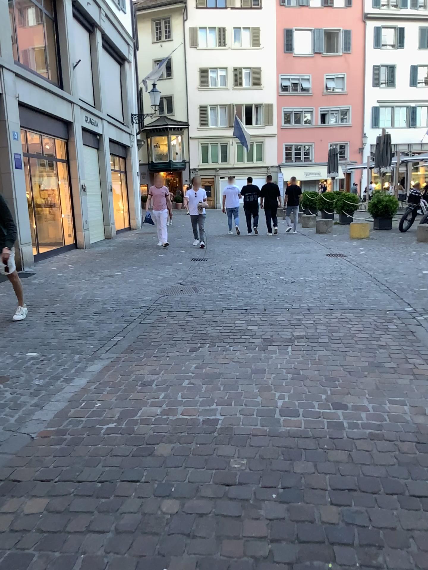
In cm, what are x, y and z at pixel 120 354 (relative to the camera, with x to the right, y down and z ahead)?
(-79, 64, 402)

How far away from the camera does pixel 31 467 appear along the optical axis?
235cm

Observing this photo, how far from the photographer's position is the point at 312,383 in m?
3.17

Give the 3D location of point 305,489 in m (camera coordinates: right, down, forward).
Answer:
(0.39, 0.90, 2.02)

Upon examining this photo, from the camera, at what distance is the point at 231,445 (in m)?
2.41

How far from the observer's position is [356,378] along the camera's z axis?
322 centimetres

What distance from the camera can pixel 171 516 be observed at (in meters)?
1.90

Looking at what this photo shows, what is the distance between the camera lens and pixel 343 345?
3.95m

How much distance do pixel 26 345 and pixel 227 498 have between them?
2986 mm

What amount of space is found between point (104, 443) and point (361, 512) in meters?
1.33

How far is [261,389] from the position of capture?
10.2 feet

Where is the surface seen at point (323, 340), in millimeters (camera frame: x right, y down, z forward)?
(951, 535, 4082)

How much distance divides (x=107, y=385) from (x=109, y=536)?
160 centimetres

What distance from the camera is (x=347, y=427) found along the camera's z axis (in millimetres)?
2543

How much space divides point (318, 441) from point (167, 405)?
0.98 m

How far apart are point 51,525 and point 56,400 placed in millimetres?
1321

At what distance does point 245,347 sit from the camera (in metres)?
4.00
